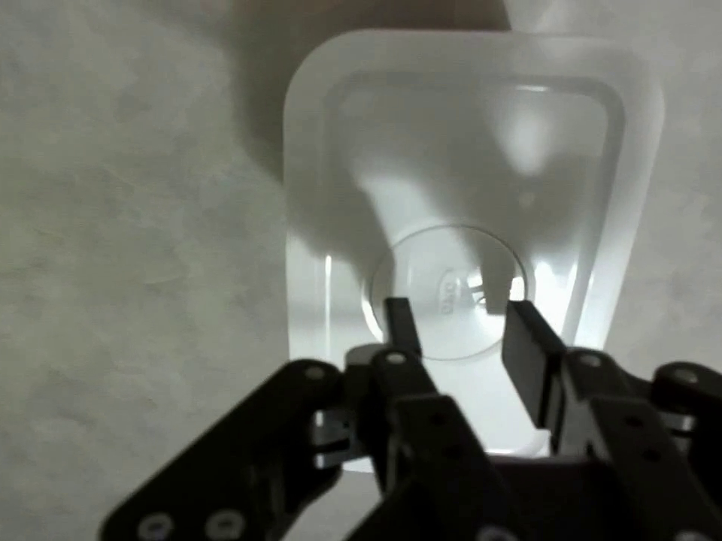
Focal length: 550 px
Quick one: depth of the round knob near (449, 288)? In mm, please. about 182 mm
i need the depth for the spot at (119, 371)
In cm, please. about 42.4 cm
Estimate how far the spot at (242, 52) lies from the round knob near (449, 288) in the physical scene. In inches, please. about 8.0 in
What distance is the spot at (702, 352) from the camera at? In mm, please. about 376 mm
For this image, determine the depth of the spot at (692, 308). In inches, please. about 14.2 in
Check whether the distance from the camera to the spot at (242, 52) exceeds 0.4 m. no
